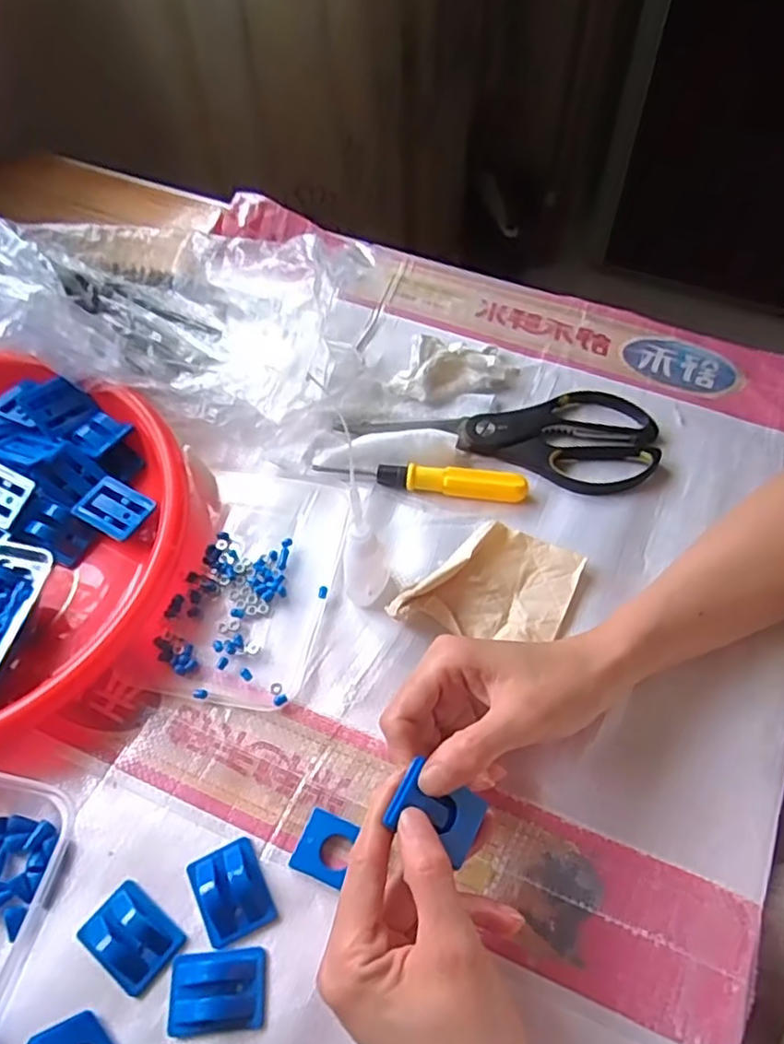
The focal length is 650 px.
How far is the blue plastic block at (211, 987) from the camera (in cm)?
30.8
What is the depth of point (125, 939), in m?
0.317
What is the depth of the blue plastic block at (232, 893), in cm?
33.1
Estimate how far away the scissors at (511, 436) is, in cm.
47.0
